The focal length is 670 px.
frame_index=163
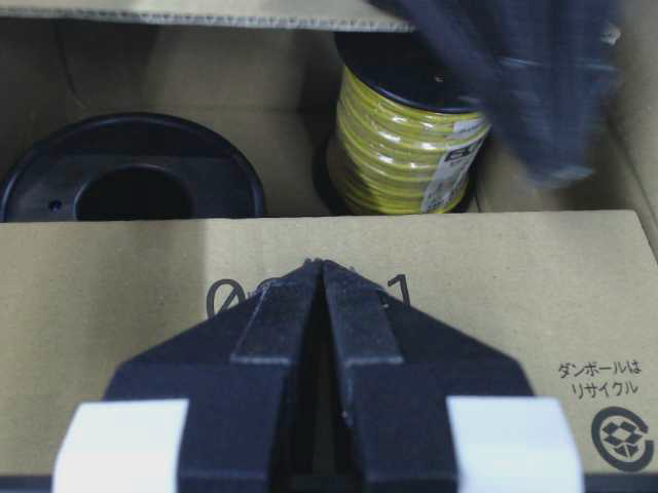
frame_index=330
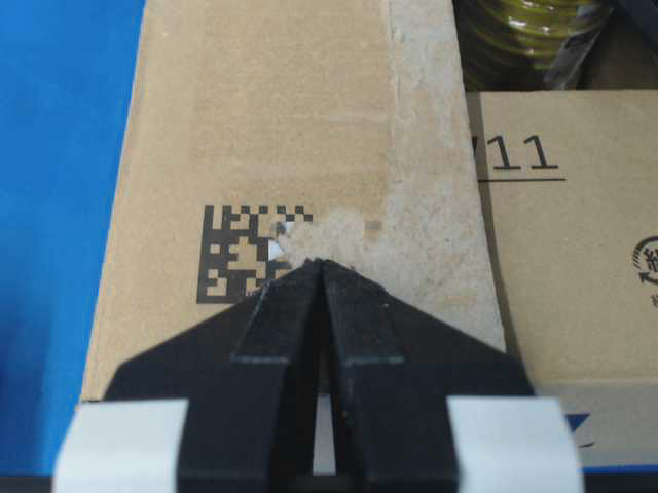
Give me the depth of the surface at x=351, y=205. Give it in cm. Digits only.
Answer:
18
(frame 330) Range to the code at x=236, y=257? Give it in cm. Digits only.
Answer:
17
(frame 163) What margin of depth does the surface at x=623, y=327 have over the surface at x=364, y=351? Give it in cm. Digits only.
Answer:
6
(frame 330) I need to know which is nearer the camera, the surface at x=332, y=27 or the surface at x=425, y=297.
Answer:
surface at x=425, y=297
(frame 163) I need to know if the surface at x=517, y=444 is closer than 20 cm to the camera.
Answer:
yes
